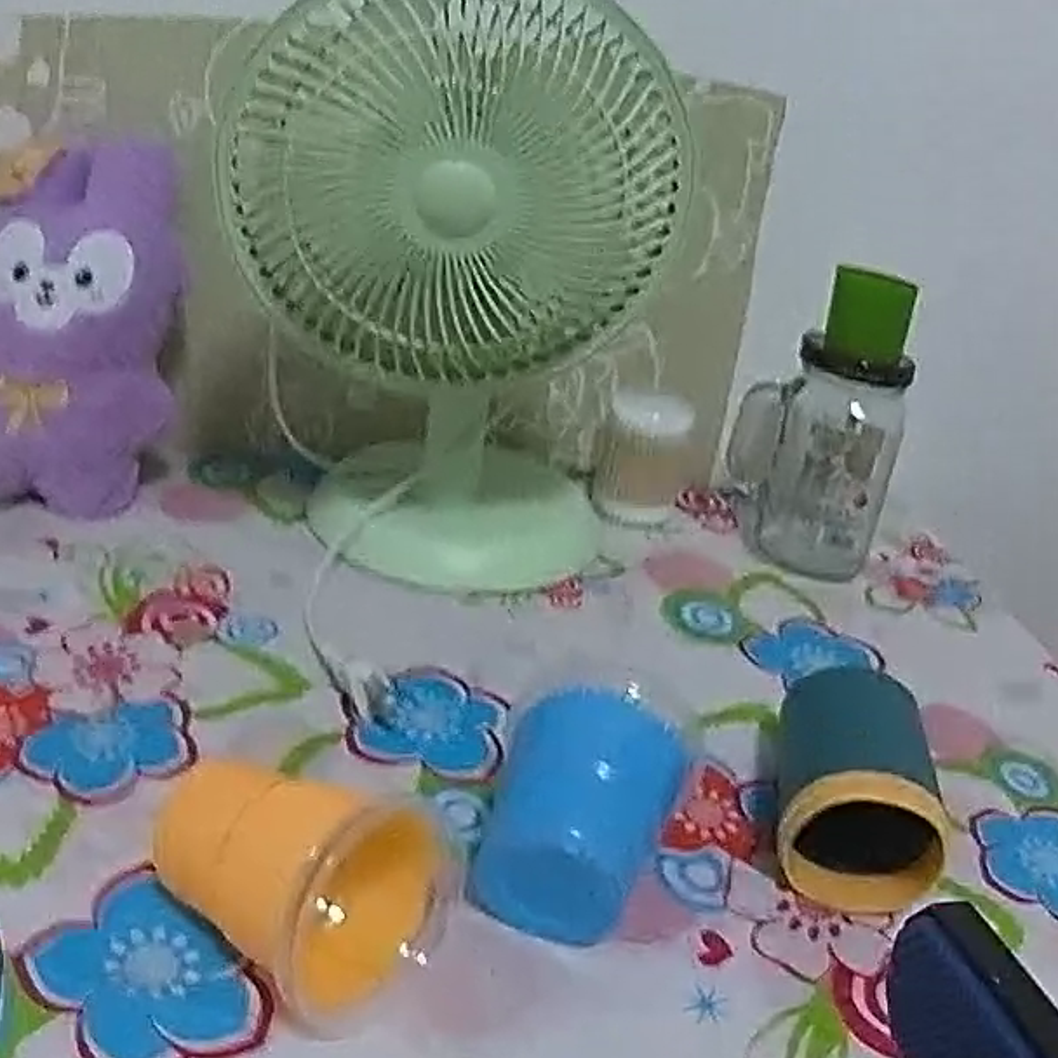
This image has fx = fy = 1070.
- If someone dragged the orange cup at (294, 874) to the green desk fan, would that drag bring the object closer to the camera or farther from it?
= farther
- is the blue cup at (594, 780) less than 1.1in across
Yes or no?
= No.
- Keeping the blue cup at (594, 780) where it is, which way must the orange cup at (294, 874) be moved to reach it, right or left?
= right
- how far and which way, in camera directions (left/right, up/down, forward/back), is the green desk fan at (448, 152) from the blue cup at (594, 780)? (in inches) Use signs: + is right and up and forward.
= (-1.9, 9.8, 3.1)
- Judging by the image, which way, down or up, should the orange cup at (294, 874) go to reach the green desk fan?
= up
